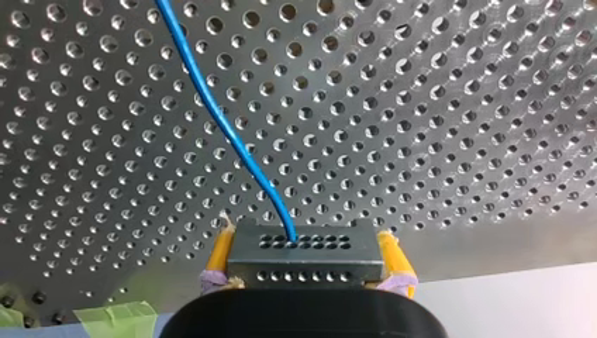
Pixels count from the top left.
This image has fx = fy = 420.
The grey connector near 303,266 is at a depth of 11.0 cm.
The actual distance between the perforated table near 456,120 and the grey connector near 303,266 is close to 19.4 cm.
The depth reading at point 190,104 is 25.7 cm.
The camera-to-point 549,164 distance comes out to 28.9 cm.
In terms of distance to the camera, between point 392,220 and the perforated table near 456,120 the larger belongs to point 392,220.
